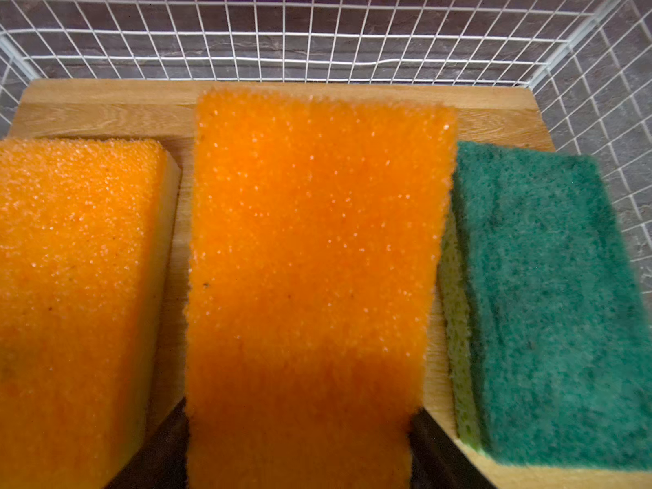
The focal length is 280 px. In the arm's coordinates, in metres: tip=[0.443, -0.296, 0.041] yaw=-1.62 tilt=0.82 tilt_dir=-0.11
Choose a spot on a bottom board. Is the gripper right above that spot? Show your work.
Bottom board: at (98, 109)
Spot straight below the gripper: (294, 402)
Error right in the image ≈ -0.102 m
Error up in the image ≈ 0.129 m
Image right, in the arm's axes = (cos(yaw), sin(yaw)) = (cos(-1.62), sin(-1.62)) = (-0.049, -0.999)
Image up, in the arm's axes = (-sin(yaw), cos(yaw)) = (0.999, -0.049)
Move = error right * image right + error up * image up = -0.102 * (-0.049, -0.999) + 0.129 * (0.999, -0.049) = (0.134, 0.096) m
Goal = tip + move = (0.443, -0.296) + (0.134, 0.096) = (0.577, -0.200) m
Length of the move = sqrt(0.134^2 + 0.096^2) = 0.165 m
Lined up (within 0.02 m)? 0.165 >= 0.02, so no
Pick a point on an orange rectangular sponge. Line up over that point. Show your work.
Orange rectangular sponge: at (320, 201)
Spot straight below the gripper: (294, 402)
Error right in the image ≈ 0.004 m
Error up in the image ≈ 0.045 m
Image right, in the arm's axes = (cos(yaw), sin(yaw)) = (cos(-1.62), sin(-1.62)) = (-0.049, -0.999)
Image up, in the arm's axes = (-sin(yaw), cos(yaw)) = (0.999, -0.049)
Move = error right * image right + error up * image up = 0.004 * (-0.049, -0.999) + 0.045 * (0.999, -0.049) = (0.045, -0.006) m
Goal = tip + move = (0.443, -0.296) + (0.045, -0.006) = (0.488, -0.302) m
Length of the move = sqrt(0.045^2 + (-0.006)^2) = 0.045 m
Lined up to begin with (within 0.02 m)? 0.045 >= 0.02, so no
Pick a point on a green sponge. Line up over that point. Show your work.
Green sponge: at (562, 394)
Spot straight below the gripper: (294, 402)
Error right in the image ≈ 0.091 m
Error up in the image ≈ 0.001 m
Image right, in the arm's axes = (cos(yaw), sin(yaw)) = (cos(-1.62), sin(-1.62)) = (-0.049, -0.999)
Image up, in the arm's axes = (-sin(yaw), cos(yaw)) = (0.999, -0.049)
Move = error right * image right + error up * image up = 0.091 * (-0.049, -0.999) + 0.001 * (0.999, -0.049) = (-0.003, -0.091) m
Goal = tip + move = (0.443, -0.296) + (-0.003, -0.091) = (0.440, -0.387) m
Length of the move = sqrt((-0.003)^2 + (-0.091)^2) = 0.091 m
Lined up to begin with (within 0.02 m)? 0.091 >= 0.02, so no
